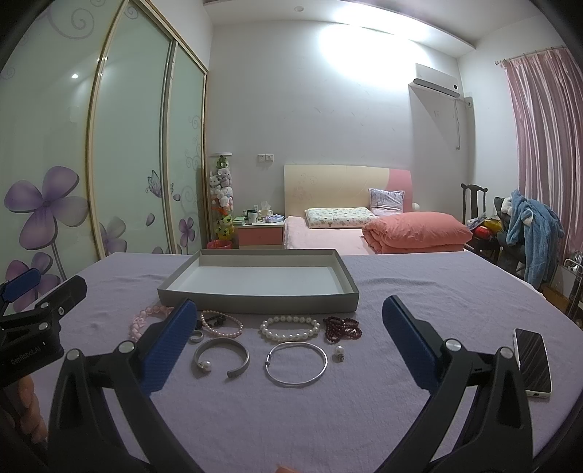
### in the picture how much farther away the empty grey tray near (255,300) is than the pearl earring near (340,351)
Roughly 8 cm.

### Compute the depth of point (457,317) in camera coordinates.
Looks like 27 cm.

### Depth order question: does point (369,240) come after point (345,213) going away from the camera? (Y/N)
N

